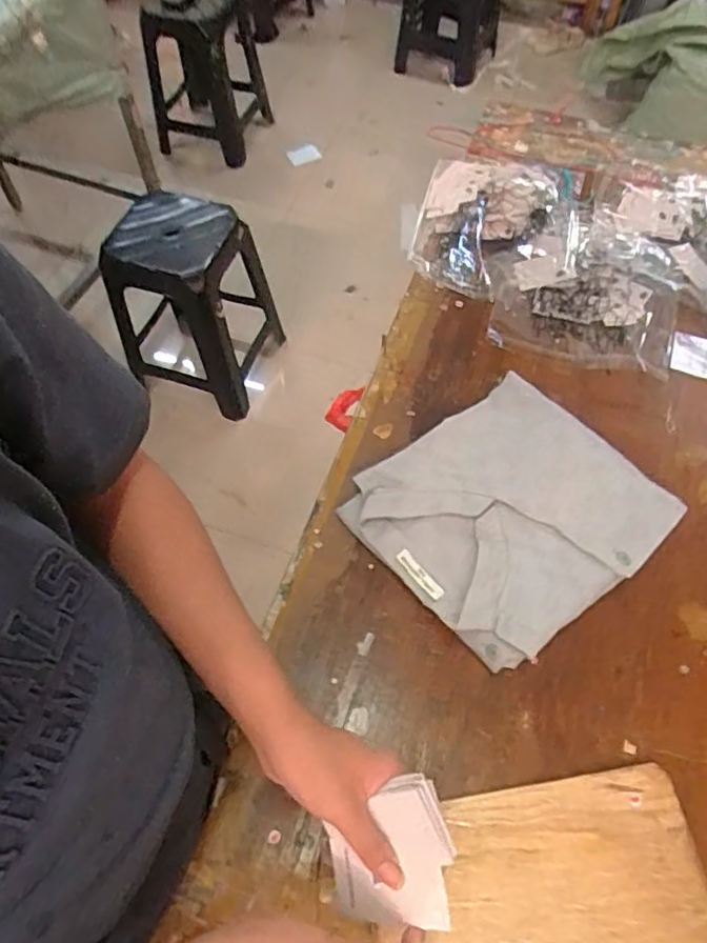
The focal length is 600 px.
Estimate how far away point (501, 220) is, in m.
0.899
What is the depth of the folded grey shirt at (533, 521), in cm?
67.0
